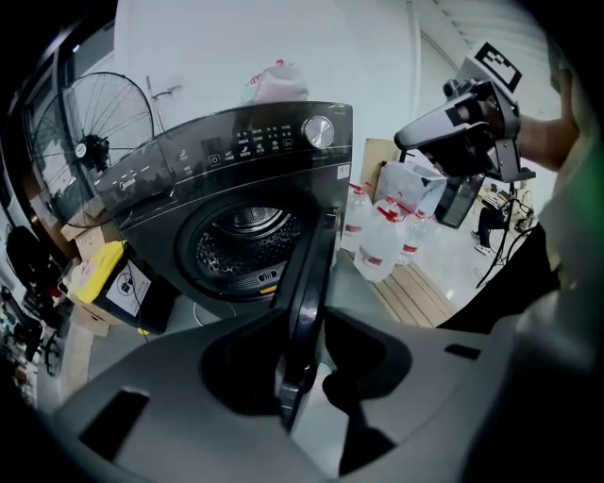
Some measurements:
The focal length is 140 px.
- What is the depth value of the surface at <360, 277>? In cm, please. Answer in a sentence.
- The camera sees the surface at <360, 277> at a depth of 88.0 cm.
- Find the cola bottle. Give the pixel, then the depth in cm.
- There isn't a cola bottle in this view.
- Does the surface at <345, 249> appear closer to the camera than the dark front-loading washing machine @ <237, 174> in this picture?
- Nope.
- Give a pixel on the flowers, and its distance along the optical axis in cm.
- This photo doesn't show any flowers.
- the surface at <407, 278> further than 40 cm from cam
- Yep.
